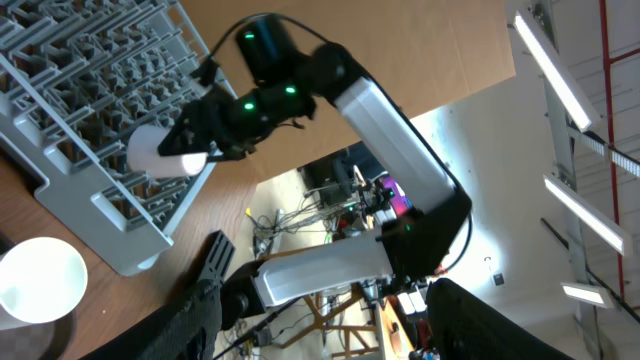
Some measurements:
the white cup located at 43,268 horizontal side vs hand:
Left
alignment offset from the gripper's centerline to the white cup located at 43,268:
257 mm left / 131 mm down
